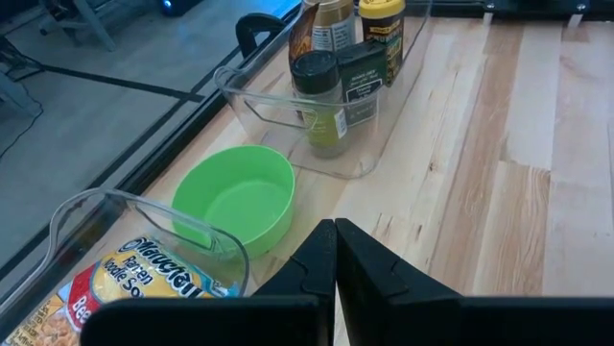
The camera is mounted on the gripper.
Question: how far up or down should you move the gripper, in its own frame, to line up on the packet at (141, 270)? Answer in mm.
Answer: 67 millimeters down.

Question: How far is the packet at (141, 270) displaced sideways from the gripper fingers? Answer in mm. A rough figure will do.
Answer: 116 millimeters left.

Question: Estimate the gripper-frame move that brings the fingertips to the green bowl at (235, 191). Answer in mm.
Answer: 92 millimeters left, 78 millimeters down, 221 millimeters forward.

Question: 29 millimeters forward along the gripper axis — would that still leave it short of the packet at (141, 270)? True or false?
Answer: True.

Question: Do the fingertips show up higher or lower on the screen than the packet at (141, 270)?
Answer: Higher.

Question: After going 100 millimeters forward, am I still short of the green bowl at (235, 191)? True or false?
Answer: True.

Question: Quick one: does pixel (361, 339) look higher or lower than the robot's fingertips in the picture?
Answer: Lower.

